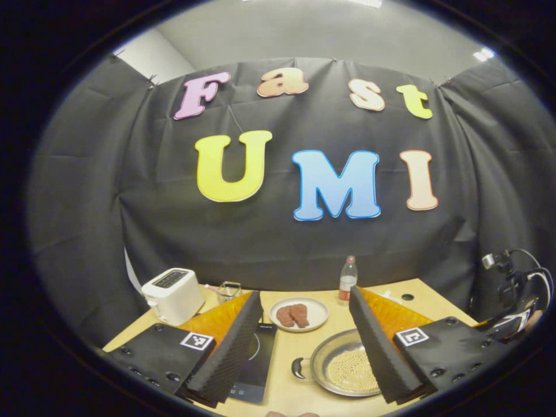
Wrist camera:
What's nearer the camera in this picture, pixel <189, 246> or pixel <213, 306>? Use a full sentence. In this photo, of pixel <189, 246> and pixel <213, 306>, the one closer to the camera is pixel <213, 306>.
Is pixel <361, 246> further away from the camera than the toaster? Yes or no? yes
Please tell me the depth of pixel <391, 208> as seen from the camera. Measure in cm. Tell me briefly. The distance from the camera to pixel <391, 208> is 68.2 centimeters.
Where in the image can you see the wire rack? This photo doesn't show any wire rack.
